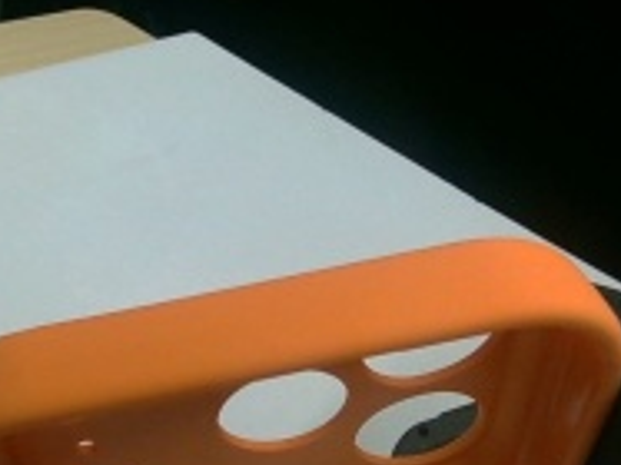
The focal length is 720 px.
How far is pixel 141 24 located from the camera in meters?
1.541

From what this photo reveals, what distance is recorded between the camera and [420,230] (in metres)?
0.441

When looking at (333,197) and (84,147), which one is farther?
(333,197)

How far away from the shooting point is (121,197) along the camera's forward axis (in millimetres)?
363

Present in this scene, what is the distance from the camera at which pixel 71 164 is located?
370 mm

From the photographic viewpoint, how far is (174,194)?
0.382 metres

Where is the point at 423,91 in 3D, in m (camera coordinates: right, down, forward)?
(0.159, -0.207, 1.114)

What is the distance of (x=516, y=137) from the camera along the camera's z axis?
1026 mm

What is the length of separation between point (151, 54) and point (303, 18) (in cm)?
80.4

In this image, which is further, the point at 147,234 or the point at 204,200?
the point at 204,200

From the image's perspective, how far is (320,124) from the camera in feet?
1.654

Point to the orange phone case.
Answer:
(283, 453)

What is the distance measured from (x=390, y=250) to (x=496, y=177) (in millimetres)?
681

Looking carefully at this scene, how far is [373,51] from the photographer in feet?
3.832

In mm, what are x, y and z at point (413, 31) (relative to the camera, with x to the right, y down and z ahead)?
(143, -293, 1109)

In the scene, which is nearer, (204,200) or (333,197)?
(204,200)

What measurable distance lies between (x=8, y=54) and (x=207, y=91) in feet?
0.468

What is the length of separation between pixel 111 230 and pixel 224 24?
3.791 ft
